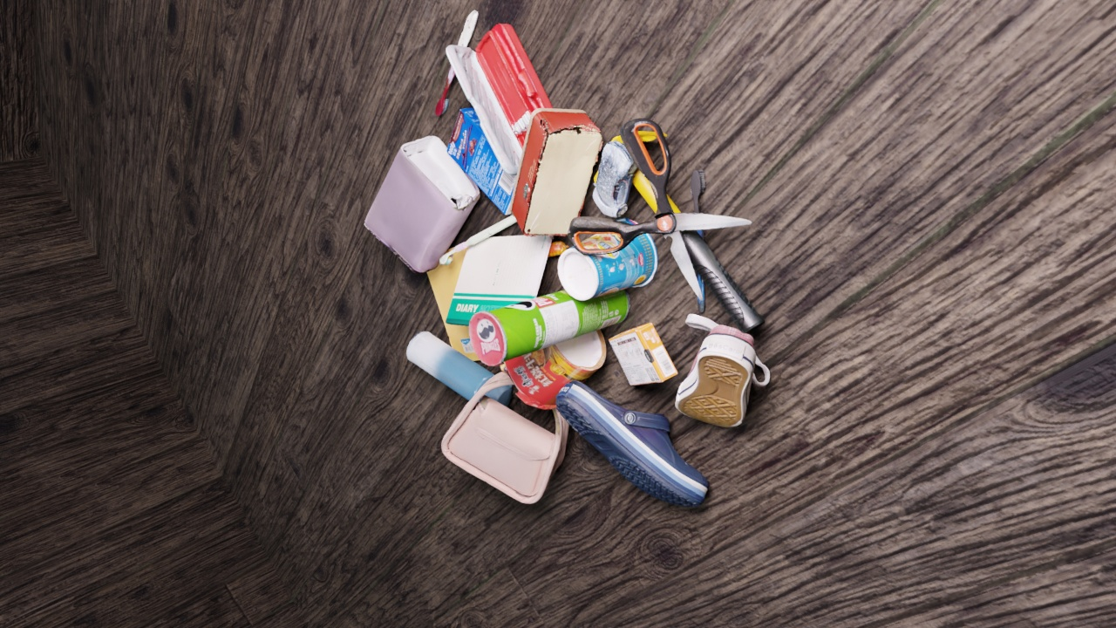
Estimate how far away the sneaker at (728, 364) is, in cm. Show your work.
Edges: (722, 324), (722, 427)
True size across the view ≈ 12.6 cm
Size in the image = 427 - 324 = 103 px
Focal length ≈ 800 px
Depth = focal length * true size / size in the image = 800 * 12.6 / 103 = 97.9 cm
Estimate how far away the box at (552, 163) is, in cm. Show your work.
Edges: (571, 109), (543, 235)
True size across the view ≈ 17.4 cm
Size in the image = sqrt((571 - 543)^2 + (235 - 109)^2) = 129 px
Depth = focal length * true size / size in the image = 800 * 17.4 / 129 = 107.9 cm
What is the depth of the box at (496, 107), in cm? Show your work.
Edges: (449, 45), (516, 175)
True size across the view ≈ 20.3 cm
Size in the image = sqrt((516 - 449)^2 + (175 - 45)^2) = 146 px
Depth = focal length * true size / size in the image = 800 * 20.3 / 146 = 111.2 cm
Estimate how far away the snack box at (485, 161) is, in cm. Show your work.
Edges: (455, 122), (510, 210)
True size across the view ≈ 15.9 cm
Size in the image = sqrt((510 - 455)^2 + (210 - 122)^2) = 104 px
Depth = focal length * true size / size in the image = 800 * 15.9 / 104 = 122.3 cm
